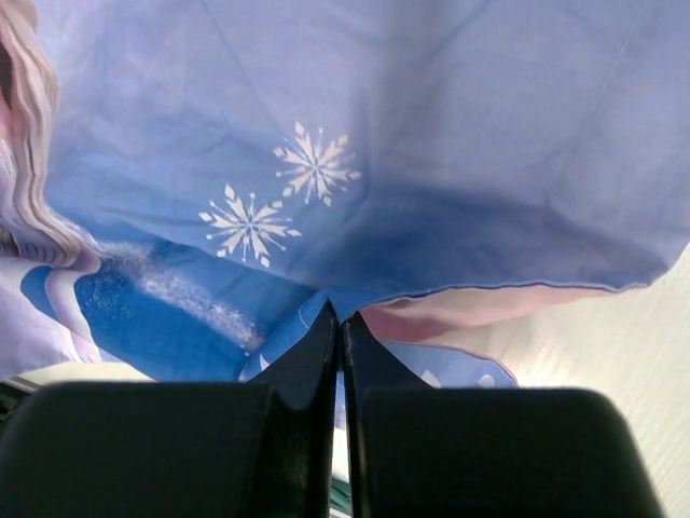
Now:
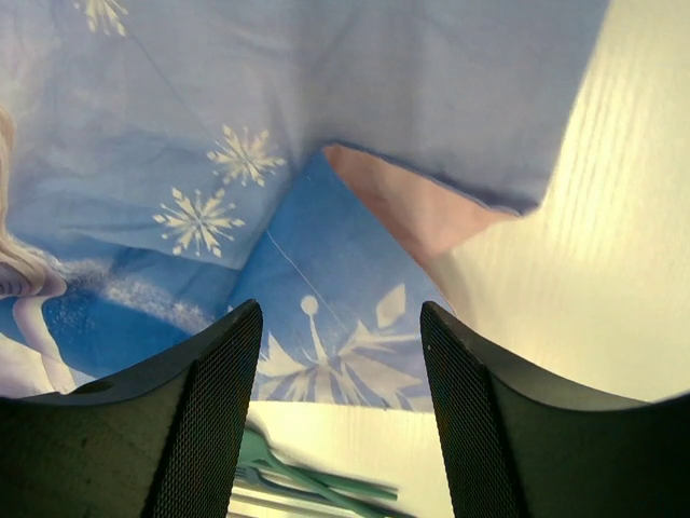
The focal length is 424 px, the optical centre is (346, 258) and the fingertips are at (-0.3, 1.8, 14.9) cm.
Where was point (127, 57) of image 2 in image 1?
[192, 25]
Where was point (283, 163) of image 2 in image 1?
[357, 177]
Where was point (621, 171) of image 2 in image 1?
out of view
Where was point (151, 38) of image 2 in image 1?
[223, 4]
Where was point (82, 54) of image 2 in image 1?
[139, 13]
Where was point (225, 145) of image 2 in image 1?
[296, 144]
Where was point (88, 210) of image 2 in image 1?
[131, 195]
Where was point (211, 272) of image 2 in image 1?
[256, 278]
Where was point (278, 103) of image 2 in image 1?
[365, 102]
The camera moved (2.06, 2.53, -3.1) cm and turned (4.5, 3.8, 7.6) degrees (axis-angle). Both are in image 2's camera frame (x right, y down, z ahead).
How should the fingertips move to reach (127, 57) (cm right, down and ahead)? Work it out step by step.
In image 1: (192, 25)
Lens distortion: small
Corrected for the turn = (192, 25) rotated by (-4.5, -3.8, -7.6) degrees = (138, 84)
Shift in y = 84 − 57 = 27 px
Pixels from centre = 84 − 258 = -174 px
Depth = (focal length × move down − pixels from centre × move ahead) ÷ shift = (424 × 2.53 − (-174) × (-3.1)) ÷ 27 = (1072.72 − 539.4) ÷ 27 = 533.32 ÷ 27 = 19.8 cm
Right of the camera ≈ -10.4 cm
Down from the camera ≈ -9.5 cm
Offset = (right, down, depth) − fingertips = (-10.4, -9.5, 19.8) − (-0.3, 1.8, 14.9) = (-10.1, -11.3, 4.9) cm
If I closed now, would that point be between the fingertips? no
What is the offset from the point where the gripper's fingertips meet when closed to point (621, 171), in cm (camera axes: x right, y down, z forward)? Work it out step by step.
In image 1: out of view, so can't triangulate
Estimated depth ≈ 18.9 cm
Right of the camera ≈ 12.4 cm
Down from the camera ≈ -4.0 cm
Offset = (right, down, depth) − fingertips = (12.4, -4.0, 18.9) − (-0.3, 1.8, 14.9) = (12.7, -5.8, 4.0) cm
If I closed now, would that point be between the fingertips? no
